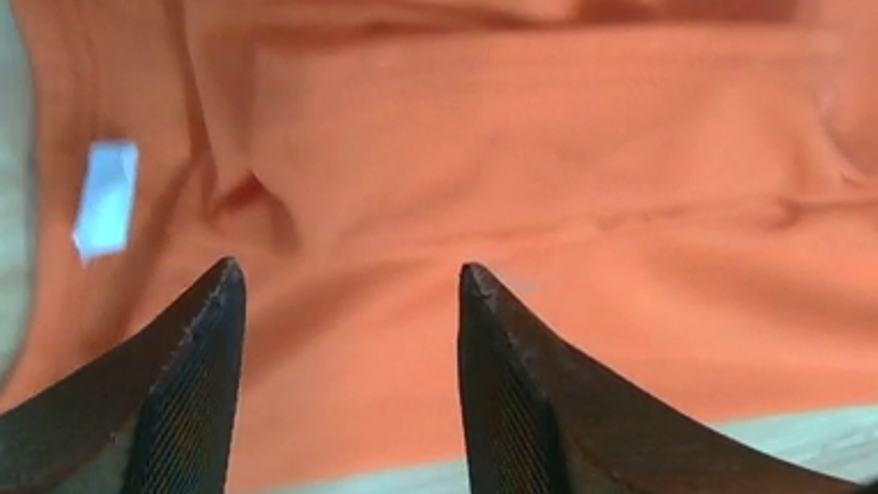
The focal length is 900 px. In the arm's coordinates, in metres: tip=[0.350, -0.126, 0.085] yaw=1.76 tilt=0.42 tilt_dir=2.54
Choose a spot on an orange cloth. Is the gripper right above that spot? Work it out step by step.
Orange cloth: at (679, 33)
Going straight down, the gripper lands at: (280, 143)
Gap right in the image ≈ 0.090 m
Gap up in the image ≈ 0.015 m
Image right, in the arm's axes = (cos(yaw), sin(yaw)) = (cos(1.76), sin(1.76)) = (-0.188, 0.982)
Image up, in the arm's axes = (-sin(yaw), cos(yaw)) = (-0.982, -0.188)
Move = gap right · image right + gap up · image up = 0.090 · (-0.188, 0.982) + 0.015 · (-0.982, -0.188) = (-0.032, 0.086) m
Goal = tip + move = (0.350, -0.126) + (-0.032, 0.086) = (0.318, -0.040) m
Distance to move = √((-0.032)² + 0.086²) = 0.092 m
Lined up (within 0.02 m)? 0.092 ≥ 0.02, so no
